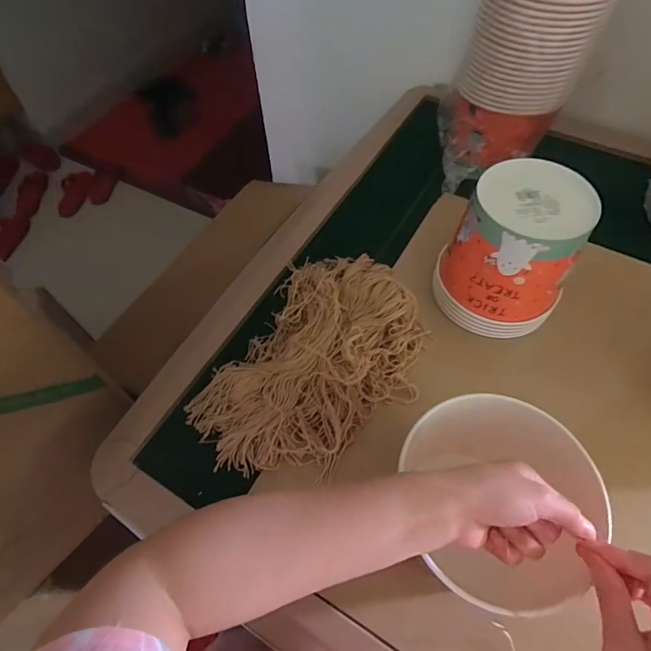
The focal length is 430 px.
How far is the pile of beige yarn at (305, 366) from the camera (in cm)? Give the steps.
Opposite edges: (385, 265), (227, 468)
Physical size: about 31.5 cm
Size in pixels = sqrt((385 - 227)^2 + (468 - 265)^2) = 257 px
Depth = focal length * physical size / size in pixels = 430 * 31.5 / 257 = 52.7 cm
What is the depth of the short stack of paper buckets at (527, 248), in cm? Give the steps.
Opposite edges: (557, 163), (473, 333)
Physical size: about 23.4 cm
Size in pixels = sqrt((557 - 473)^2 + (333 - 163)^2) = 190 px
Depth = focal length * physical size / size in pixels = 430 * 23.4 / 190 = 53.0 cm
